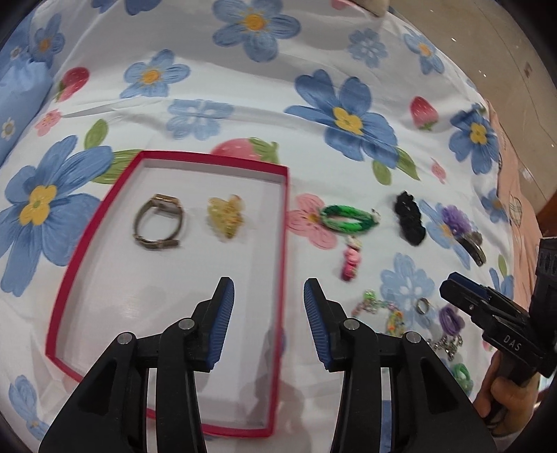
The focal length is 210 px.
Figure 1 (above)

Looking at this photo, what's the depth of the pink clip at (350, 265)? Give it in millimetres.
Around 224 mm

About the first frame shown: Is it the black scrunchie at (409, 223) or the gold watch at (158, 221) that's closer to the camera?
The gold watch

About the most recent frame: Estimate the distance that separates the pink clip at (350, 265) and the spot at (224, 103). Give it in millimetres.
Around 314 mm

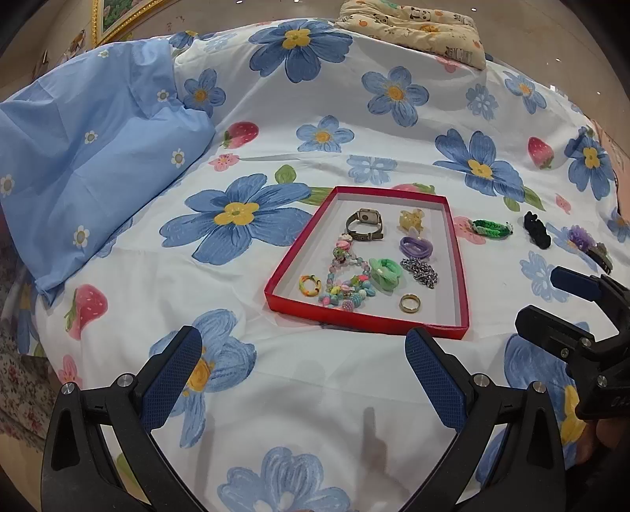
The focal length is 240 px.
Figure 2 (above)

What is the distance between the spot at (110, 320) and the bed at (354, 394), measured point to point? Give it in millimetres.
Around 305 mm

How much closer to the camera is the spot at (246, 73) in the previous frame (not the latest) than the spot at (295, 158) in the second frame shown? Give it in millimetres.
180 mm

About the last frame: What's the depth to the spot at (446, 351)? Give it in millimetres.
Around 163 mm

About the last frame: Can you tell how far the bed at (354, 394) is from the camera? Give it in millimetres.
Around 148 mm

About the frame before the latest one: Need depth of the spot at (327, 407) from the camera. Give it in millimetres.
Around 135 mm

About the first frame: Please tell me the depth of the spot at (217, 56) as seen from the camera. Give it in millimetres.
Around 315 mm

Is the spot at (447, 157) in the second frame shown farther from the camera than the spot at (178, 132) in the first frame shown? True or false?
True

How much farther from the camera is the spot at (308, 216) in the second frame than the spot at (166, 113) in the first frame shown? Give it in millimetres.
108 mm

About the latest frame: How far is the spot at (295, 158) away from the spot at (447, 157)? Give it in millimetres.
Around 388 mm

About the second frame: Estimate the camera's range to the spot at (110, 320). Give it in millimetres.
Around 240 mm

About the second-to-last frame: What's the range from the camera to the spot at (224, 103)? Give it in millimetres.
Around 314 mm

